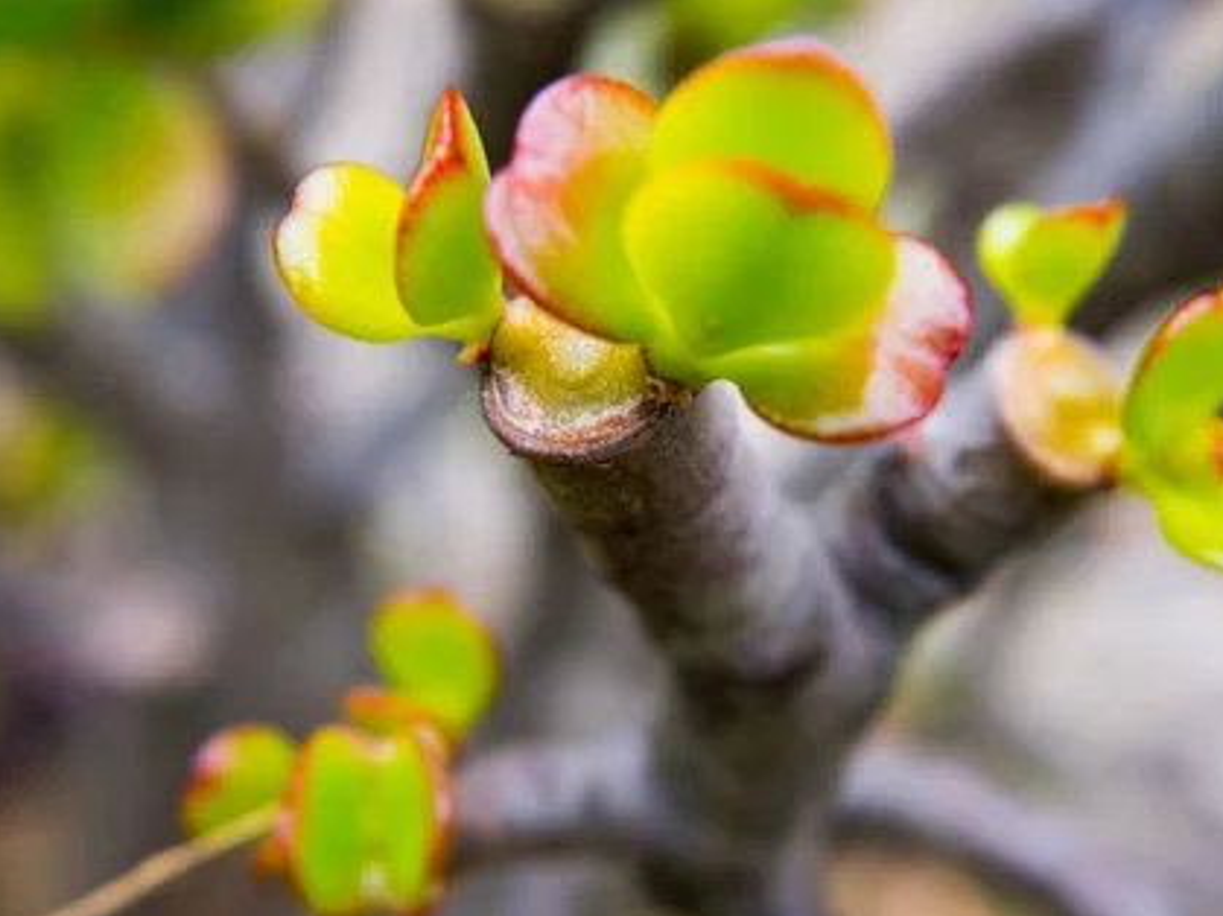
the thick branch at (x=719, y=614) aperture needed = 1 centimetre.
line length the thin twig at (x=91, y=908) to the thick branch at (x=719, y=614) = 5 centimetres.
